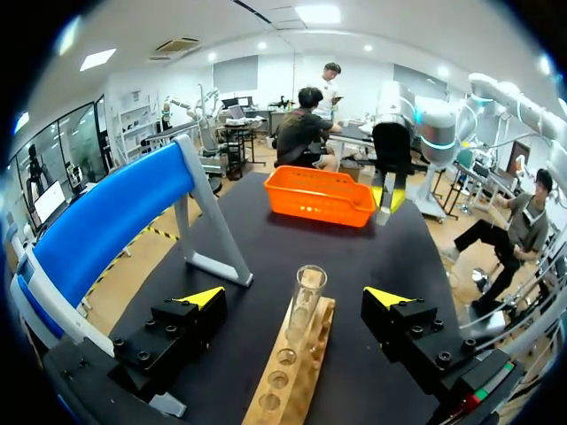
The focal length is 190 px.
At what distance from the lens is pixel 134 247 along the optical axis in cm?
134.1

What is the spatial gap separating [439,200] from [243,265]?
3.180 m

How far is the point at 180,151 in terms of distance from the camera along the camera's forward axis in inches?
7.72

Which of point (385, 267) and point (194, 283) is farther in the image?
point (385, 267)

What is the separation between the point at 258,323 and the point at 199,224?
326 mm

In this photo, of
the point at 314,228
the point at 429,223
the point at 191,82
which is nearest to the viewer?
the point at 314,228

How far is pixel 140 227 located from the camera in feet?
0.494

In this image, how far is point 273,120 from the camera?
11.376 ft

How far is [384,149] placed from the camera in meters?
0.290

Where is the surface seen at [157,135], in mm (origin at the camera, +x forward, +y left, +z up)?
(2247, 2211, 1401)

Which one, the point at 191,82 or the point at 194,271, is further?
the point at 191,82

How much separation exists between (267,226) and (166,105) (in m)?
2.599

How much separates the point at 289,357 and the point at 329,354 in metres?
0.108

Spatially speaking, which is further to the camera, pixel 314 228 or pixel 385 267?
pixel 314 228

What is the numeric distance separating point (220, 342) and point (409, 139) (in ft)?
1.492

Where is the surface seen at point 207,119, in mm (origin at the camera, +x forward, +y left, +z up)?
(2299, 1265, 1530)

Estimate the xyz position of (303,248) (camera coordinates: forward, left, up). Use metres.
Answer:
(0.426, -0.025, -0.061)

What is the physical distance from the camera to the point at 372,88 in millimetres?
3682

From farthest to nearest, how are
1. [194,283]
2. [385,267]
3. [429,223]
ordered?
1. [429,223]
2. [385,267]
3. [194,283]

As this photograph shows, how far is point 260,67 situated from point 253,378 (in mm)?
6010

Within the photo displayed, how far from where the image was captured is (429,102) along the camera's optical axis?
284mm

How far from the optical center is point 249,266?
379 mm

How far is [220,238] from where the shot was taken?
27.6 cm
